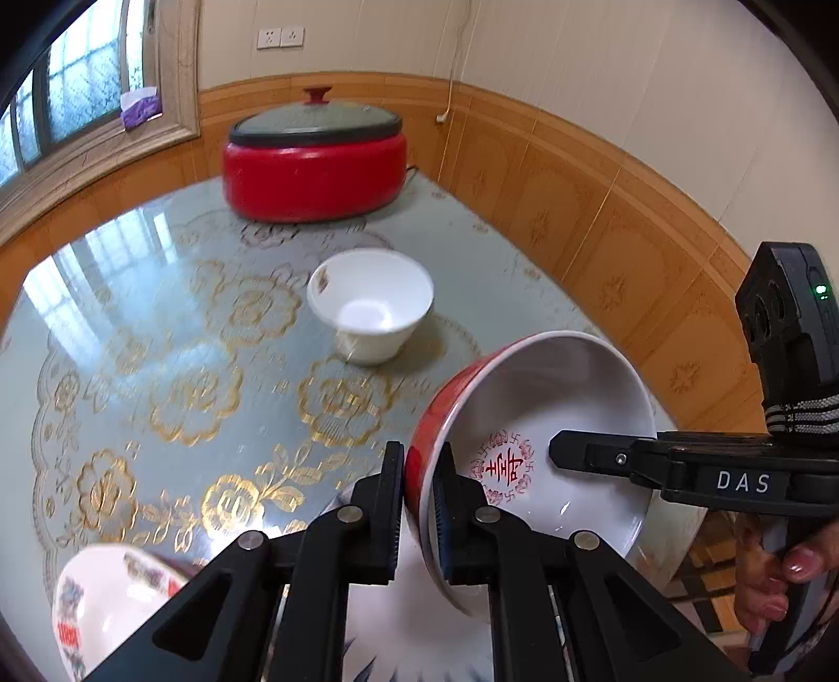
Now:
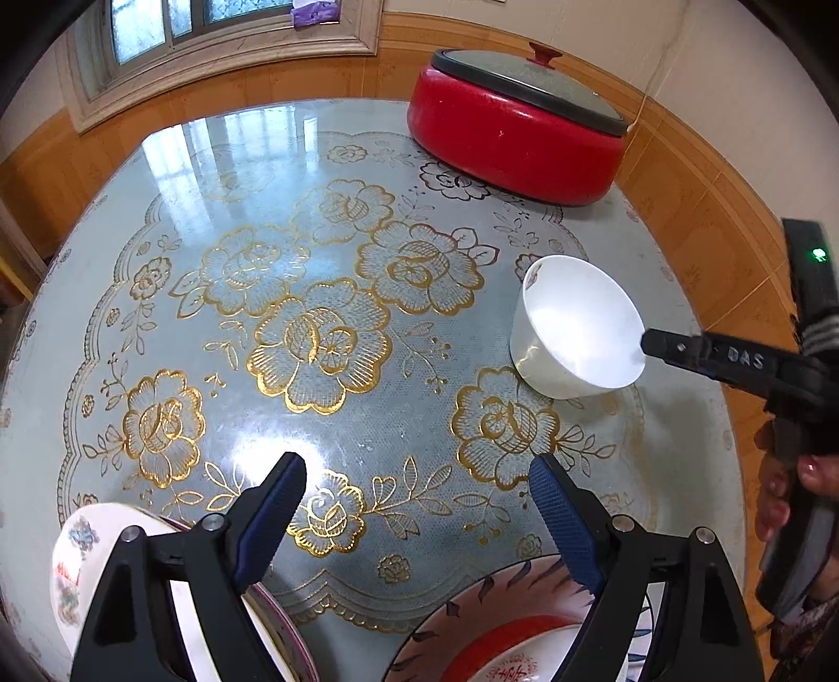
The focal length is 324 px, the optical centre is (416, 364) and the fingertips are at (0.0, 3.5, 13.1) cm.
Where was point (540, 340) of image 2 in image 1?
[339, 323]
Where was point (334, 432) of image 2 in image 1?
[219, 448]
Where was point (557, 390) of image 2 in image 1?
[375, 354]
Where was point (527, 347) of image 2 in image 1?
[336, 333]
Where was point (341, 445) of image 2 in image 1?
[226, 455]
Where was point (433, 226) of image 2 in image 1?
[256, 275]
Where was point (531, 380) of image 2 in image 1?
[354, 357]
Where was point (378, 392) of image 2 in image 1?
[242, 408]
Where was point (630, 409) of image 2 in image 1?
[460, 346]
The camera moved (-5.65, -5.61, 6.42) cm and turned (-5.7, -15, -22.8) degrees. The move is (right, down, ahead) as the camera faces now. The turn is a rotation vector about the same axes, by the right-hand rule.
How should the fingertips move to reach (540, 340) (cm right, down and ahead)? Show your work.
In image 1: (339, 323)
Lens distortion: too large to triangulate
Depth: about 18.6 cm
Right of the camera: about 7.5 cm
Down from the camera: about -1.5 cm
Offset = (right, down, depth) - fingertips = (7.5, -1.5, 18.6) - (0.0, 3.5, 13.1) = (7.5, -5.0, 5.5) cm
Between the fingers? no
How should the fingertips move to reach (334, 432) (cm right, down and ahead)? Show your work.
In image 1: (219, 448)
Lens distortion: significant, but it mostly cancels in the depth
Without the rotation = (219, 448) rotated by (5.7, 15, 22.8) degrees = (312, 351)
Shift in y = 351 - 432 = -81 px
Pixels from centre = 351 - 364 = -13 px
Depth = (focal length * move down - pixels from centre * move ahead) / shift = (324 * (-5.61) - (-13) * 6.42) / (-81) = (-1817.64 - (-83.46)) / (-81) = -1734.18 / (-81) = 21.4 cm
Right of the camera: about -5.7 cm
Down from the camera: about 4.7 cm
Offset = (right, down, depth) - fingertips = (-5.7, 4.7, 21.4) - (0.0, 3.5, 13.1) = (-5.7, 1.2, 8.3) cm
Between the fingers? no
